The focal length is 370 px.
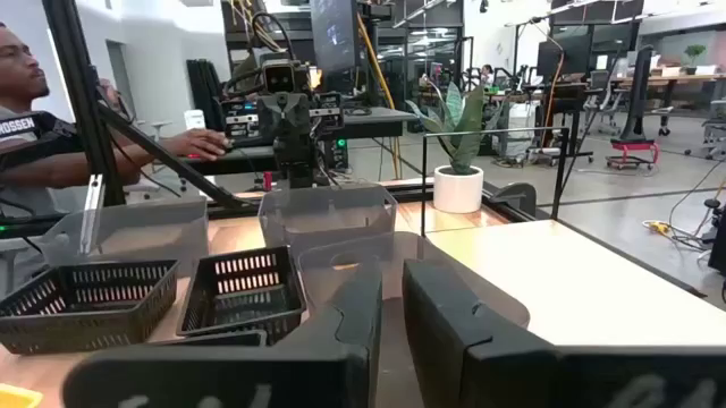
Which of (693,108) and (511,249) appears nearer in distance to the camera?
(511,249)

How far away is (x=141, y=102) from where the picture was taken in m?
3.870

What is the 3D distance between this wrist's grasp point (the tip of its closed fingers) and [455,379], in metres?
0.046

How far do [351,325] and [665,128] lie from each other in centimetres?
619.2

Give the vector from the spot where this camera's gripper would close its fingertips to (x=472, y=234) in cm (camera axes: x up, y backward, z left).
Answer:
(-2.1, -40.7, -14.8)

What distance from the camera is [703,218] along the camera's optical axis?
2.645m

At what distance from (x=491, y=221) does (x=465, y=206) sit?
6.1 centimetres

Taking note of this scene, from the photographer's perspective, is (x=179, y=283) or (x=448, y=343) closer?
(x=448, y=343)

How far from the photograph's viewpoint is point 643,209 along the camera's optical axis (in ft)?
9.357

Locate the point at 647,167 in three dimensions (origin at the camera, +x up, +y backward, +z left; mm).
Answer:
(421, -3953, -3117)

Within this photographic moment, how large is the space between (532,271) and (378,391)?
23.7 centimetres

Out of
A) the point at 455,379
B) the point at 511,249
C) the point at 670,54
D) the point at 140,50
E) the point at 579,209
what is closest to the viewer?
the point at 455,379

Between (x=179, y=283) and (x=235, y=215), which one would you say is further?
(x=235, y=215)

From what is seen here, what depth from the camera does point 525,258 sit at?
458mm

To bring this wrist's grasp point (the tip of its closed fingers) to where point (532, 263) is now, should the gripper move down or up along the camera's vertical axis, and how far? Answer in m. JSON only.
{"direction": "down", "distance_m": 0.051}

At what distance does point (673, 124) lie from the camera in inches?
186.64

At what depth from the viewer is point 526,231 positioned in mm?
522

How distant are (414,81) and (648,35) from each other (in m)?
3.080

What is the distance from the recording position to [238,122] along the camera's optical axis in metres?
0.568

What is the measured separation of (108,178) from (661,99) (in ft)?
19.530

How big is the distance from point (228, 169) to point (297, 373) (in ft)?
3.467

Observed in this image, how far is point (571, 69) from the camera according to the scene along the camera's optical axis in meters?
3.709

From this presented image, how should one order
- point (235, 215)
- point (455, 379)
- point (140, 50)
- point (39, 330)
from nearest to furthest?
point (455, 379), point (39, 330), point (235, 215), point (140, 50)

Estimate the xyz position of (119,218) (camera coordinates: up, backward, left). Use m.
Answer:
(-0.021, -0.642, 0.421)

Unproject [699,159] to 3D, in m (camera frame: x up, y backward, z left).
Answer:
(0.541, -4.221, -3.930)

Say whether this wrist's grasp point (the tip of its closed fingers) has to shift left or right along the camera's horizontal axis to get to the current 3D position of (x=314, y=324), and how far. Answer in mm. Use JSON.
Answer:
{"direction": "left", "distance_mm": 18}

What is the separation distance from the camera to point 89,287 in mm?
468
